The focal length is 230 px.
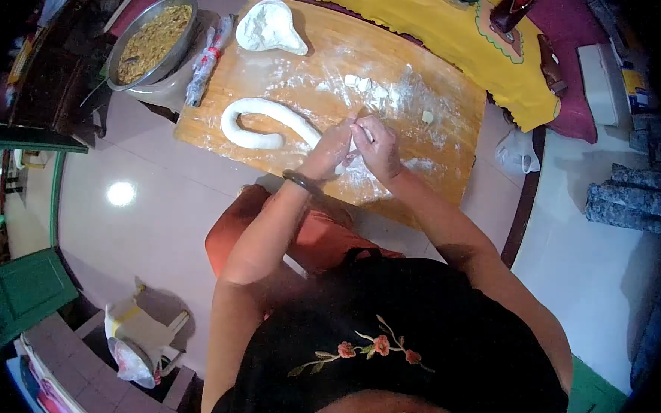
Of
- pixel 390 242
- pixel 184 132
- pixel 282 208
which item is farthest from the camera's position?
pixel 390 242

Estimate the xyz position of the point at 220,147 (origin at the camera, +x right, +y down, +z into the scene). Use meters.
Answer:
(-0.233, -0.127, 0.443)

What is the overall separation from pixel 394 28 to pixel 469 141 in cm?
59.5

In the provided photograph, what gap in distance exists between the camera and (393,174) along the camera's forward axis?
1.236 feet

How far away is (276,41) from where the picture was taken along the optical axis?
1.276 feet

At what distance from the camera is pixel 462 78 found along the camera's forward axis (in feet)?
1.568

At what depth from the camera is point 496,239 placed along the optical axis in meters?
1.274

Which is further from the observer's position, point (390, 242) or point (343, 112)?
point (390, 242)

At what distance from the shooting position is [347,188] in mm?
477

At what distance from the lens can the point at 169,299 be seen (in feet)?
2.738

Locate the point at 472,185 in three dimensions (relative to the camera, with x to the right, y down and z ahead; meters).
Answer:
(0.763, -0.116, 1.075)

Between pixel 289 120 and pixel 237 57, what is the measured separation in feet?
0.713

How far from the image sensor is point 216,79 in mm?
422

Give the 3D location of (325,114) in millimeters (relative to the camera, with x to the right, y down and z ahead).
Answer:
(-10, -191, 456)

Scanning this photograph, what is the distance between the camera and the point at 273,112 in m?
0.424

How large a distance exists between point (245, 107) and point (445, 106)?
45.9cm

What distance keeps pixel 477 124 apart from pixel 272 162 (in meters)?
0.523

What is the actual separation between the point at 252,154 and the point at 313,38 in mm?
306

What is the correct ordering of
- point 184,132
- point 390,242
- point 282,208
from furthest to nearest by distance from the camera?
point 390,242 > point 184,132 > point 282,208

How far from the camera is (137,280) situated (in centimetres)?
83.0

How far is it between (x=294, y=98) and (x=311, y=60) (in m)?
0.102

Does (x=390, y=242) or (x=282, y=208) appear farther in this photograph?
(x=390, y=242)

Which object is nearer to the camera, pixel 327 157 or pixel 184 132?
pixel 327 157
